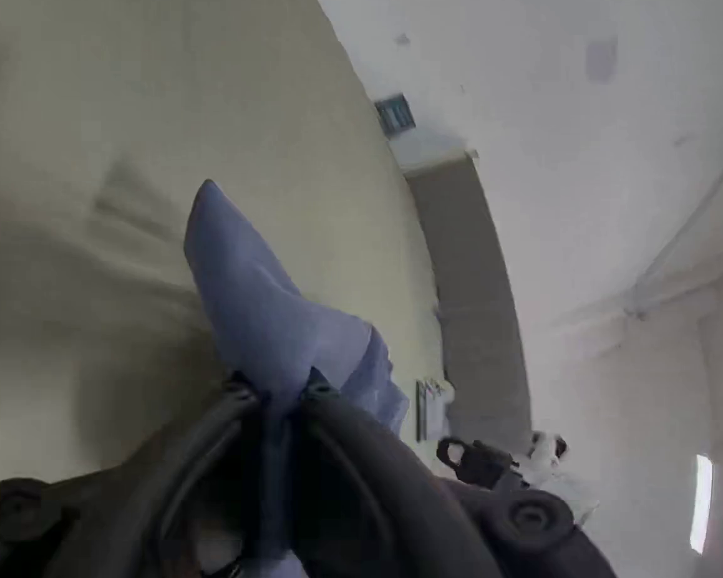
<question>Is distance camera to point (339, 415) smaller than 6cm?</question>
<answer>No</answer>
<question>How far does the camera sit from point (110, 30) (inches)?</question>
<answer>4.6in or so.</answer>
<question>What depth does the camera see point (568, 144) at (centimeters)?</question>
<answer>Depth: 147.5cm.</answer>
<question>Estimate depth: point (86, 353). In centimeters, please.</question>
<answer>The depth is 11.1cm.</answer>
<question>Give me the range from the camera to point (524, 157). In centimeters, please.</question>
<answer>The camera is 154.7cm from point (524, 157).</answer>
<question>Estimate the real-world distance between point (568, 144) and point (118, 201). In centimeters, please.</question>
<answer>Roughly 187.4cm.</answer>
